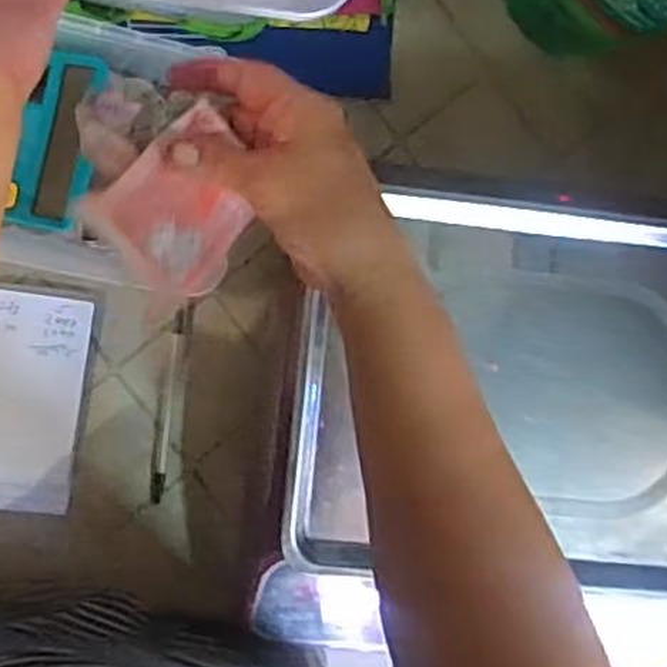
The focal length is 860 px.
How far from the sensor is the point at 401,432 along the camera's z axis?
41.2 centimetres

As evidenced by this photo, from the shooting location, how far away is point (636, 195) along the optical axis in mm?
731

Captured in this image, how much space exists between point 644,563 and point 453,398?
27.7 cm

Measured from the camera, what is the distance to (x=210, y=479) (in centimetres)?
64.4

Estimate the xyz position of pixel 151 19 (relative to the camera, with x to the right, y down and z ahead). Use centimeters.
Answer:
(-12.7, -22.3, 57.4)

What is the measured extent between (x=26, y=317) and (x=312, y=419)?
0.206 metres

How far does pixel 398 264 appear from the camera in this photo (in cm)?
40.0

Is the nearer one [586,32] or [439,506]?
[439,506]

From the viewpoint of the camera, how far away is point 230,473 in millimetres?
639

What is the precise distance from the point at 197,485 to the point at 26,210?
0.784ft

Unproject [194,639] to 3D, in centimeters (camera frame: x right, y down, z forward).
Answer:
(-9.6, 19.8, 60.3)

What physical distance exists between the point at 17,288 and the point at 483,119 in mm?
358

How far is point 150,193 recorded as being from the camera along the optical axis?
409 mm

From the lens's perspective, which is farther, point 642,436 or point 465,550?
point 642,436

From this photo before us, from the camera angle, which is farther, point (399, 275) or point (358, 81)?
point (358, 81)

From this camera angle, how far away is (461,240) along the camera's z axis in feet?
1.884

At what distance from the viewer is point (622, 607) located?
0.697m

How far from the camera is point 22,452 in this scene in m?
0.583

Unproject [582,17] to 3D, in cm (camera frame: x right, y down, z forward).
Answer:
(16.6, -21.6, 59.8)

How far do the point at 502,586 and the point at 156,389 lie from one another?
0.297 meters

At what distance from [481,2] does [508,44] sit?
37 mm
